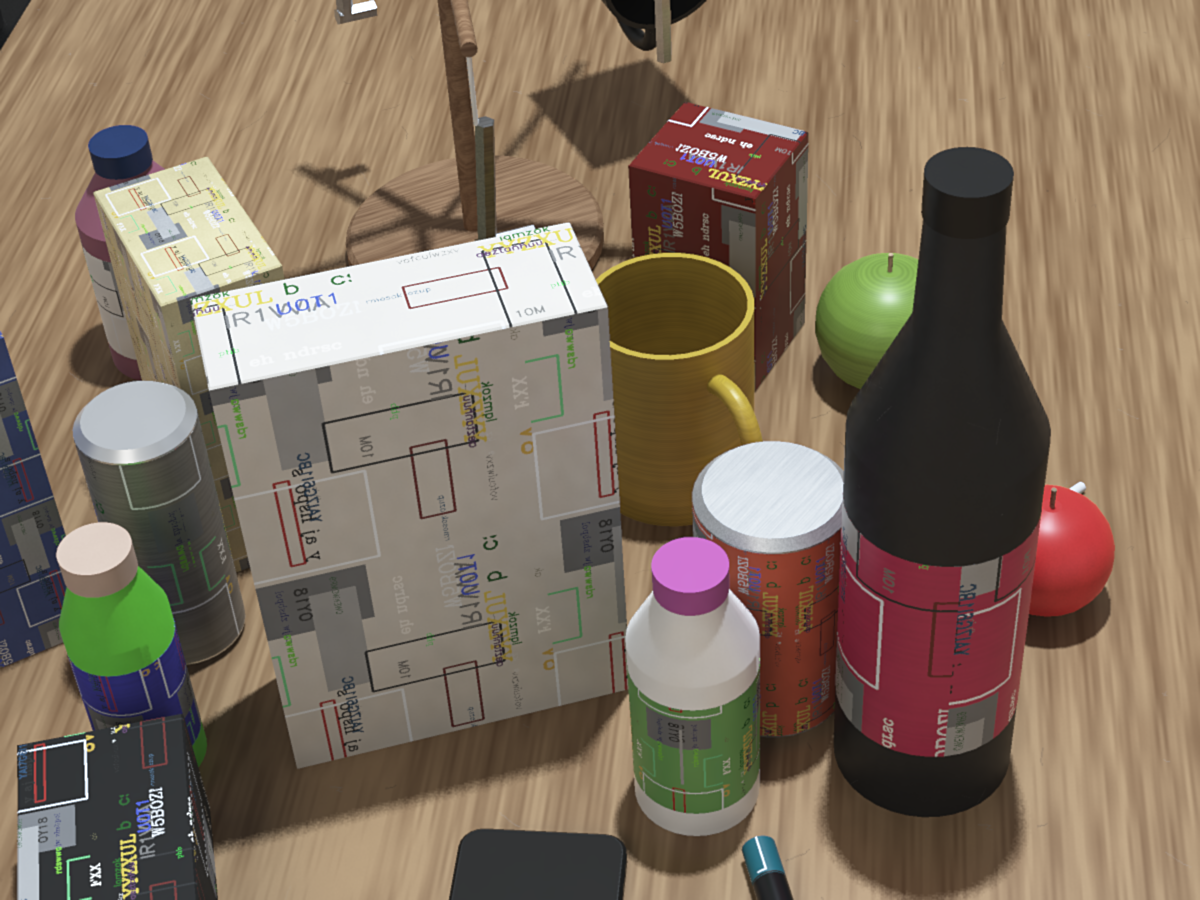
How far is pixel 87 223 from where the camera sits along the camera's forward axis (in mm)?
1055

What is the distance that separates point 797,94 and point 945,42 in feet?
0.367

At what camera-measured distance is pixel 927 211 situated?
70.2cm

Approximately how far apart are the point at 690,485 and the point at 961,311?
292mm

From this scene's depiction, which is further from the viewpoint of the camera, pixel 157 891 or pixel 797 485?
pixel 797 485

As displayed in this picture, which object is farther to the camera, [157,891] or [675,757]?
[675,757]

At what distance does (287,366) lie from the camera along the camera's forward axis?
0.768 meters

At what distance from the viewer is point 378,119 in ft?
4.236

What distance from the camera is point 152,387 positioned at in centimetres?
89.7

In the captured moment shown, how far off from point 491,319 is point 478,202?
215 mm

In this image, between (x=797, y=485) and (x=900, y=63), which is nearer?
(x=797, y=485)

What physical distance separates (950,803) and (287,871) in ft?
0.916

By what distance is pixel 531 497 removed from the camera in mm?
839

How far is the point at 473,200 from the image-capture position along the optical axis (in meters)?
1.160

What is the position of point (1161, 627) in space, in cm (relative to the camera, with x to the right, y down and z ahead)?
(25.6, 8.1, 94.4)

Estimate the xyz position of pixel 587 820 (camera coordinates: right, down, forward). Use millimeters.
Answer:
(-5, 157, 879)

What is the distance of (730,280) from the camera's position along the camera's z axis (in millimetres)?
986

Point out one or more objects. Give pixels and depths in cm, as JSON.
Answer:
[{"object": "bottle", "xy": [694, 694], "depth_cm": 81.0}]
